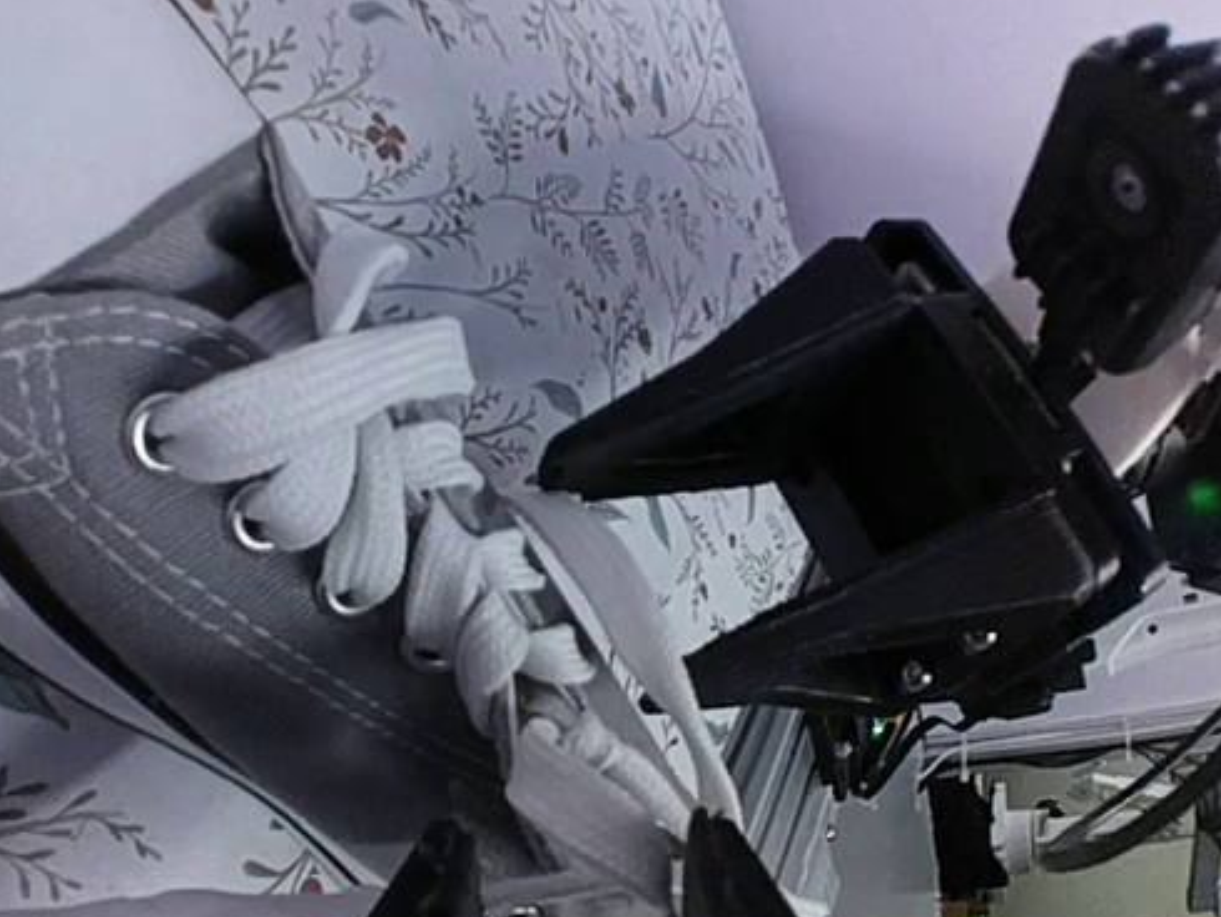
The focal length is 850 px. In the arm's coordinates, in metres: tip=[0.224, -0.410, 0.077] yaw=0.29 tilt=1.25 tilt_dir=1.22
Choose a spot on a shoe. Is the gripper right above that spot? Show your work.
Shoe: at (98, 392)
Spot straight below the gripper: (583, 854)
Error right in the image ≈ -0.056 m
Error up in the image ≈ 0.045 m
Image right, in the arm's axes = (cos(yaw), sin(yaw)) = (cos(0.29), sin(0.29)) = (0.958, 0.286)
Image up, in the arm's axes = (-sin(yaw), cos(yaw)) = (-0.286, 0.958)
Move = error right × image right + error up × image up = -0.056 × (0.958, 0.286) + 0.045 × (-0.286, 0.958) = (-0.067, 0.027) m
New position = tip + move = (0.224, -0.410) + (-0.067, 0.027) = (0.157, -0.383) m
Distance to move = √((-0.067)² + 0.027²) = 0.072 m
Lined up (within 0.02 m)? 0.072 ≥ 0.02, so no
